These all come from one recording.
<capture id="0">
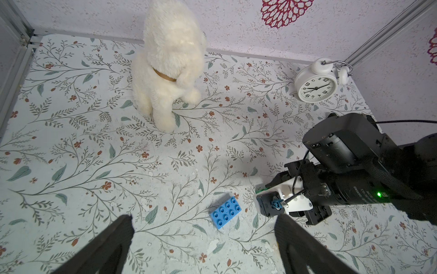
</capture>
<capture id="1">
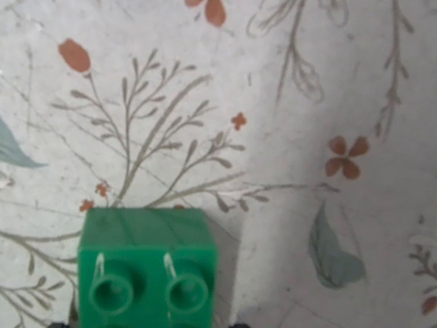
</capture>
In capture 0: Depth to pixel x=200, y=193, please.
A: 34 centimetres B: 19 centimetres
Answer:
A
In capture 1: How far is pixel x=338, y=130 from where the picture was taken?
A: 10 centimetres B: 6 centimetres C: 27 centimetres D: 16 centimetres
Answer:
A
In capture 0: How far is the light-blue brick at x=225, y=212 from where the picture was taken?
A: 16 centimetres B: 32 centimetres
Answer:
B
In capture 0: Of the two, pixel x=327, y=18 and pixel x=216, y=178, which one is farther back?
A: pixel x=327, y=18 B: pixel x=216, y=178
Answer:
A
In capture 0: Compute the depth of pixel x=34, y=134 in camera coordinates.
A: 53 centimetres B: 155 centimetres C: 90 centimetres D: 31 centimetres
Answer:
D
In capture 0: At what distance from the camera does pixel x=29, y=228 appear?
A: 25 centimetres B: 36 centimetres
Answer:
A
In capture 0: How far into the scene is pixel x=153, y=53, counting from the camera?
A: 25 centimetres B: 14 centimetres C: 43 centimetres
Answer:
A
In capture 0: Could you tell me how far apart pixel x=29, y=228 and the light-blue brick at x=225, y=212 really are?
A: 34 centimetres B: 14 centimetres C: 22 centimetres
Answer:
A
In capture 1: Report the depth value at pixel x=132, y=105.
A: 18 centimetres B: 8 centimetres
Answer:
B
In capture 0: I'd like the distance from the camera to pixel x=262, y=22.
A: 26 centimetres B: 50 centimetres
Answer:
B
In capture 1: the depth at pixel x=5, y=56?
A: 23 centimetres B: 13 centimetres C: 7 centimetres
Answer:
C
